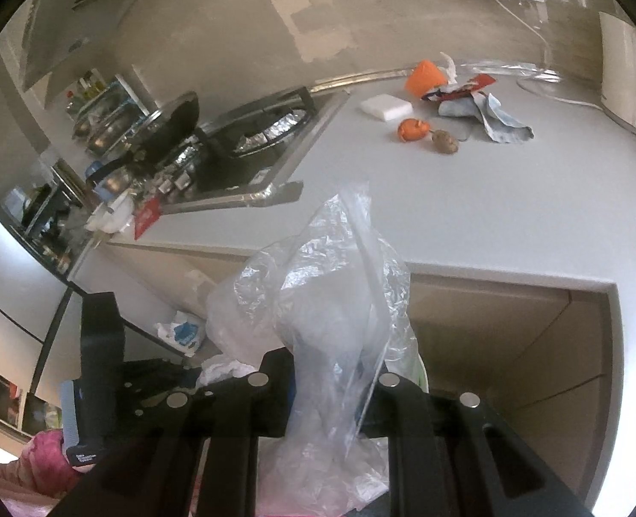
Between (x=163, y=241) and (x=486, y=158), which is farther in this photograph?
(x=163, y=241)

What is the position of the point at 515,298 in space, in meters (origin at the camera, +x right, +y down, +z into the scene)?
(0.198, 0.039, 0.209)

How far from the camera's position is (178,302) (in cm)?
127.1

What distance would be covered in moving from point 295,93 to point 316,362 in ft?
1.955

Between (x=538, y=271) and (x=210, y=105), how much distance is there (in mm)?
1089

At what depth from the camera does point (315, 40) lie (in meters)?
0.534

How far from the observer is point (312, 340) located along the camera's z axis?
10.3cm

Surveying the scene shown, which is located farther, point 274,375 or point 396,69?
point 396,69

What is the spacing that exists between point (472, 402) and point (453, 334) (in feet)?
0.992

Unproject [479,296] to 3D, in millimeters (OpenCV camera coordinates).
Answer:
(166, 38, 233)

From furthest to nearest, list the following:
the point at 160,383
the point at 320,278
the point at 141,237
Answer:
the point at 141,237
the point at 160,383
the point at 320,278

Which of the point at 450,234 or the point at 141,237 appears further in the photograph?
the point at 141,237

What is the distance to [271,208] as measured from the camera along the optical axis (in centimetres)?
35.8

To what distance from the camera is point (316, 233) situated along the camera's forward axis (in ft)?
0.443

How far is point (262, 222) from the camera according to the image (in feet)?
1.137

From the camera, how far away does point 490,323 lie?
262mm

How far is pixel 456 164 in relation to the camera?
0.276 metres

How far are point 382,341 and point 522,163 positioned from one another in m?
0.302

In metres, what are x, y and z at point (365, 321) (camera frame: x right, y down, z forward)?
(0.020, 0.026, 0.107)

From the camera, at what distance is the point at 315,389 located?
3.59 inches

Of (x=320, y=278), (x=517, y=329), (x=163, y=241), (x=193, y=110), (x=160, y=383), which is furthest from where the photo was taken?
(x=193, y=110)

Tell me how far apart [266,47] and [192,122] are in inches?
12.92

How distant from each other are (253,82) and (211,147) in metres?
0.269
